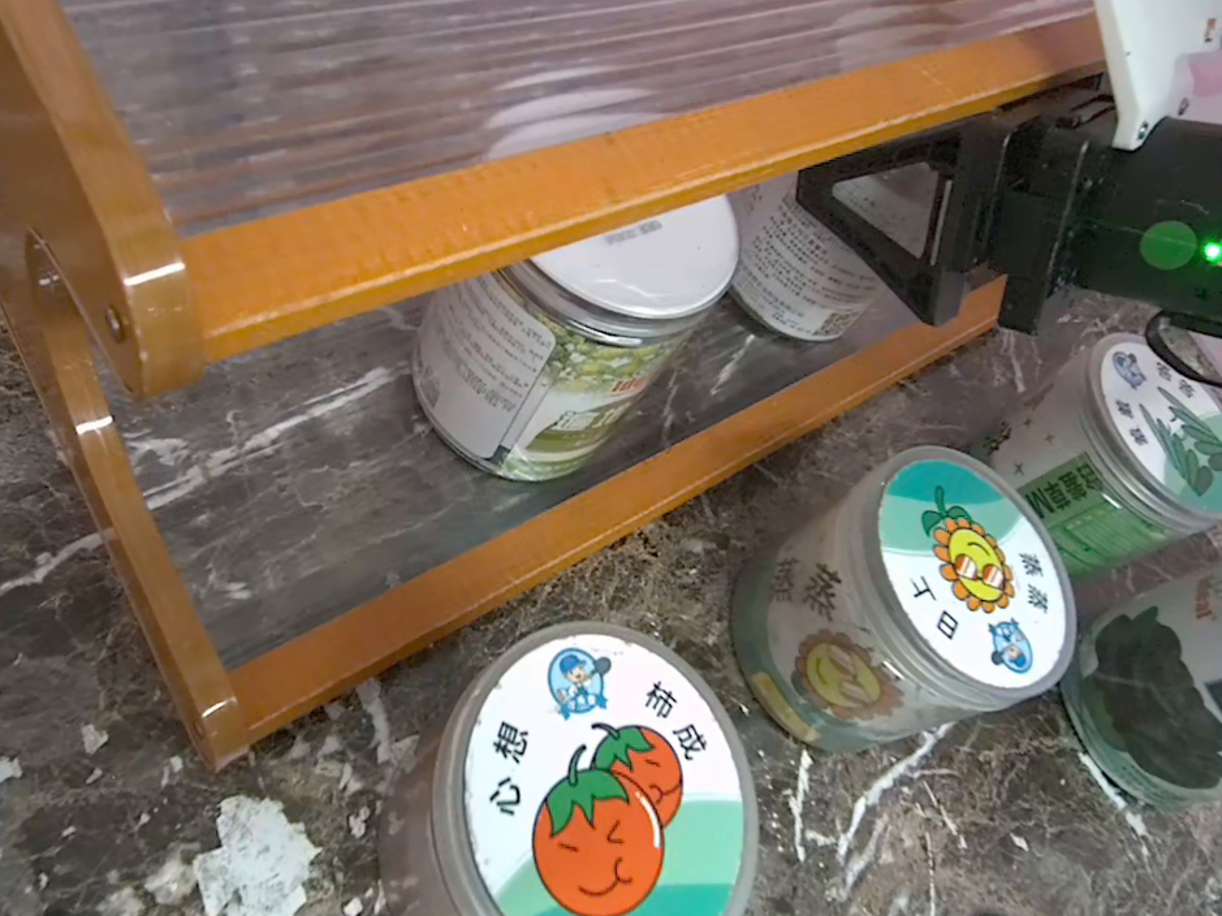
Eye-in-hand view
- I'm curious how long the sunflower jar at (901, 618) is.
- 11.5 cm
